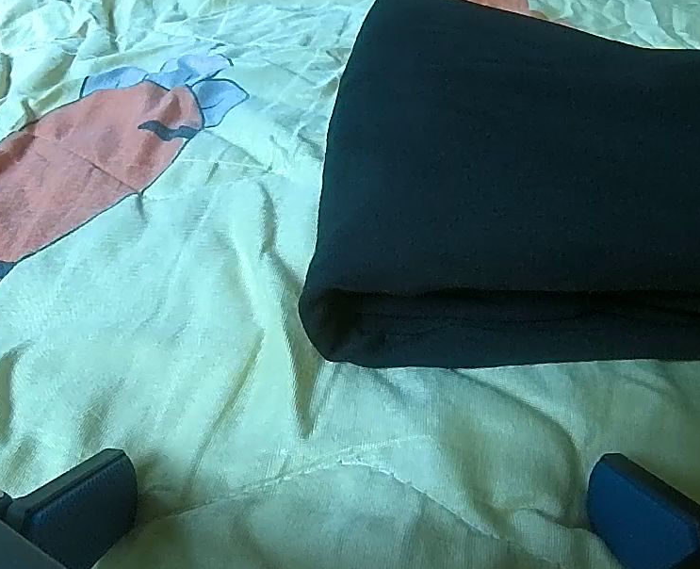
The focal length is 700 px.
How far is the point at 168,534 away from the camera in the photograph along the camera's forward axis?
13.4 cm

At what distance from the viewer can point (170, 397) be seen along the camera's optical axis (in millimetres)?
164

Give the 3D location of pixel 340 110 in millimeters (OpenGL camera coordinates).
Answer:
(-3, 59, -234)

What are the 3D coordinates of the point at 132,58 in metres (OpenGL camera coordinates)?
(-0.115, 0.119, -0.344)

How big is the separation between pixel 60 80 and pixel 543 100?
0.24 metres

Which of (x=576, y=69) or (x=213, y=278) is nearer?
(x=213, y=278)

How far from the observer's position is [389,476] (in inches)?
5.68

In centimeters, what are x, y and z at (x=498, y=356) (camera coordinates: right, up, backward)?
(3.6, -1.8, -16.8)

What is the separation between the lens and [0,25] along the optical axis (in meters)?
0.41

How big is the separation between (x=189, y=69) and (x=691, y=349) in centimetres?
26.1

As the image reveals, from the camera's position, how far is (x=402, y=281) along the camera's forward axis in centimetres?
15.9

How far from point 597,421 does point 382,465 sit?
0.05 meters

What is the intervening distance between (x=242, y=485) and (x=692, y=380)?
0.373 ft

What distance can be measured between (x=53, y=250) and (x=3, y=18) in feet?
1.02

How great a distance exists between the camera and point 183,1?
0.43 metres

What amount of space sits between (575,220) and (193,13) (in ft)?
1.06

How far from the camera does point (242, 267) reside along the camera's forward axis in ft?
0.66

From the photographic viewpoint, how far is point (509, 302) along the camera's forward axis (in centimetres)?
16.5

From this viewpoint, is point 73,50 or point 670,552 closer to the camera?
point 670,552

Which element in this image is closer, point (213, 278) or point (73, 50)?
point (213, 278)

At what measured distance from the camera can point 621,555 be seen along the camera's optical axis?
120 mm

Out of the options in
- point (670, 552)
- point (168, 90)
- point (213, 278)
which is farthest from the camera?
point (168, 90)

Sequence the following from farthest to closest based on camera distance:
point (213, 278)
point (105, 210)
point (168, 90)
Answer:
1. point (168, 90)
2. point (105, 210)
3. point (213, 278)
